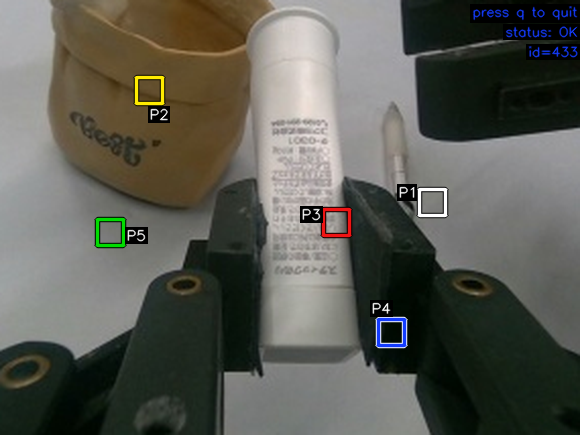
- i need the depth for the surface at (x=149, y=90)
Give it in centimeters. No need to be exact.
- Maybe 14 cm.
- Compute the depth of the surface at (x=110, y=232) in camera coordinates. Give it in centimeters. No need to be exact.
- 17 cm or so.
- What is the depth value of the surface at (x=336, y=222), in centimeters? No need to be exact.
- Estimated at 9 cm.
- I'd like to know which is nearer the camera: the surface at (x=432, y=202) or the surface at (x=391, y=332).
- It's the surface at (x=391, y=332).
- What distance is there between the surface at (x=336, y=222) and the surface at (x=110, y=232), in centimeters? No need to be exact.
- Roughly 12 cm in a straight line.
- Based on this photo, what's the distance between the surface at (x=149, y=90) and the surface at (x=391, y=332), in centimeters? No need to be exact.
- Around 11 cm, point to point.
